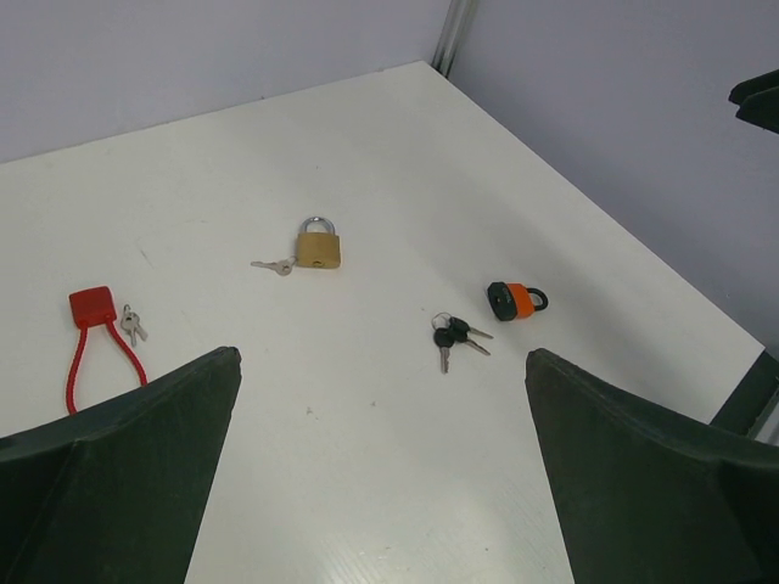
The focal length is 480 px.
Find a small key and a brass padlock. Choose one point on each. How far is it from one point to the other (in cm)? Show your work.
Small key: at (442, 337), depth ≈ 51.0 cm
Brass padlock: at (318, 248), depth ≈ 53.0 cm
Difference in the image plane ≈ 16.8 cm
Depth difference = 53.0 − 51.0 = 2.0 cm
Straight-line distance = √(difference in the image plane² + depth difference²) = √(16.8² + 2.0²) = 16.9 cm
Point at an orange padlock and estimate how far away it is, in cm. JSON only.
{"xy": [513, 301], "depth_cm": 53.7}
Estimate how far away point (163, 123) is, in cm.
61.2
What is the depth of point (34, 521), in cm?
6.4
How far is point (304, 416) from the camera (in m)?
0.434
